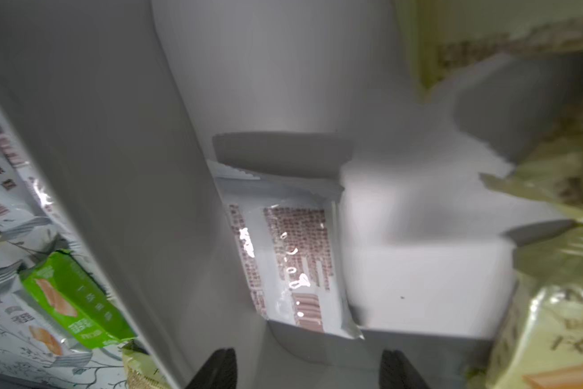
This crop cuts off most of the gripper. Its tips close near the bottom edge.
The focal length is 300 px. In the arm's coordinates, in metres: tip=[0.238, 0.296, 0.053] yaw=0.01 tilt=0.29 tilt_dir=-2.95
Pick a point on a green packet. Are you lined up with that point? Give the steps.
Green packet: pixel (60, 286)
Spot straight below the gripper: (331, 301)
Offset right in the image: about -0.169 m
Offset up in the image: about -0.047 m (measured in the arm's xy plane; from this camera angle, the point appears above the landing spot)
Image right, in the arm's axes = (cos(yaw), sin(yaw)) = (cos(0.01), sin(0.01)) = (1.000, 0.010)
Image up, in the arm's axes = (-sin(yaw), cos(yaw)) = (-0.010, 1.000)
Move = offset right * image right + offset up * image up = -0.169 * (1.000, 0.010) + (-0.047) * (-0.010, 1.000) = (-0.169, -0.049) m
Goal = tip + move = (0.238, 0.296) + (-0.169, -0.049) = (0.069, 0.247) m
Length of the move = sqrt((-0.169)^2 + (-0.049)^2) = 0.176 m
Lined up (within 0.02 m)? 0.176 >= 0.02, so no
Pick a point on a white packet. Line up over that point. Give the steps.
White packet: pixel (281, 211)
Spot straight below the gripper: (331, 301)
Offset right in the image: about -0.020 m
Offset up in the image: about 0.034 m
Image right, in the arm's axes = (cos(yaw), sin(yaw)) = (cos(0.01), sin(0.01)) = (1.000, 0.010)
Image up, in the arm's axes = (-sin(yaw), cos(yaw)) = (-0.010, 1.000)
Move = offset right * image right + offset up * image up = -0.020 * (1.000, 0.010) + 0.034 * (-0.010, 1.000) = (-0.020, 0.034) m
Goal = tip + move = (0.238, 0.296) + (-0.020, 0.034) = (0.218, 0.330) m
Length of the move = sqrt((-0.020)^2 + 0.034^2) = 0.039 m
Lined up to begin with (within 0.02 m)? 0.039 >= 0.02, so no
